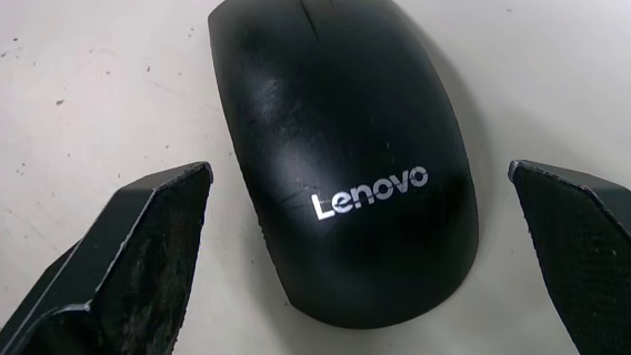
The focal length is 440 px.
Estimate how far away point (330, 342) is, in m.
0.103
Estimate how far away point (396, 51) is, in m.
0.116
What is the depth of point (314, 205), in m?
0.094
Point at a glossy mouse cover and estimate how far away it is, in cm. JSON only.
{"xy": [343, 125], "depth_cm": 10.0}
